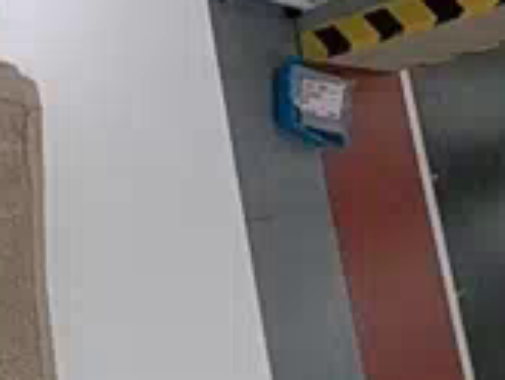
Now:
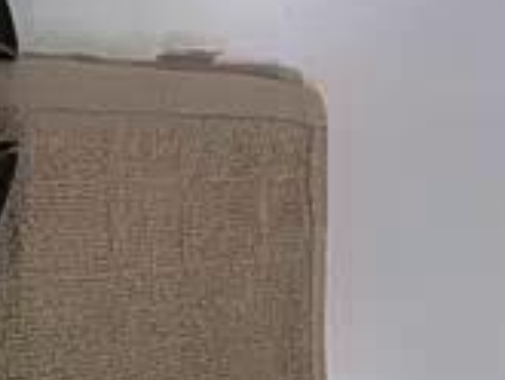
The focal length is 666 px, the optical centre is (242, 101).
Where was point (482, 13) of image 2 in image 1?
[175, 28]
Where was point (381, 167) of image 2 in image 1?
[94, 149]
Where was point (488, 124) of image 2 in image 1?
[186, 116]
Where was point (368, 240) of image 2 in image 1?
[87, 210]
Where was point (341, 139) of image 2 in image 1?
[56, 125]
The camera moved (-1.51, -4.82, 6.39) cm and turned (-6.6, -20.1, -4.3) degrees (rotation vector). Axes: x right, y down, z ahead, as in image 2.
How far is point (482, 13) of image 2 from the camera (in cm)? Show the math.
Match in image 1: (175, 28)
Lens distortion: small
Corrected for the turn = (175, 28) rotated by (6.6, 20.1, 4.3) degrees = (423, -51)
Parallax in y = -51 - 13 = -64 px
Pixels from centre = -51 - 101 = -152 px
Depth = (focal length * move down - pixels from centre * move ahead) / parallax = (666 * (-4.82) - (-152) * 6.39) / (-64) = (-3210.12 - (-971.28)) / (-64) = -2238.84 / (-64) = 35.0 cm
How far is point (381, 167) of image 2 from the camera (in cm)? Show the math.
Match in image 1: (94, 149)
Lens distortion: small
Corrected for the turn = (94, 149) rotated by (6.6, 20.1, 4.3) degrees = (330, 69)
Parallax in y = 69 - 167 = -98 px
Pixels from centre = 69 - 101 = -32 px
Depth = (focal length * move down - pixels from centre * move ahead) / parallax = (666 * (-4.82) - (-32) * 6.39) / (-98) = (-3210.12 - (-204.48)) / (-98) = -3005.64 / (-98) = 30.7 cm
